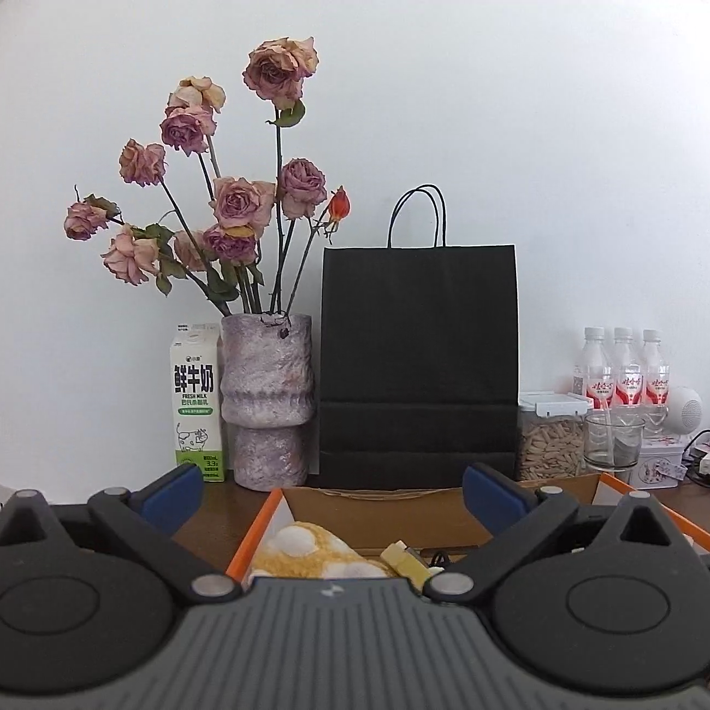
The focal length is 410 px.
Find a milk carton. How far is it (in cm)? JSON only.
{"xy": [195, 410], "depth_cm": 55.8}
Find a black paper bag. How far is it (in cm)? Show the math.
Location: (420, 331)
Endpoints: (321, 332), (517, 345)
Size in the image = √((517 - 321)² + (345 - 332)²) = 196 px
Physical size ≈ 24.7 cm
Distance from the camera = focal length · physical size / size in the image = 410 · 24.7 / 196 = 51.7 cm
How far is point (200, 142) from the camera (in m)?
0.396
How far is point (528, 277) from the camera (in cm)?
56.8
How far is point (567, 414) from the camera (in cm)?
46.7
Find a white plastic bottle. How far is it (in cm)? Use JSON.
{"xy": [593, 373], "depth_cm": 51.7}
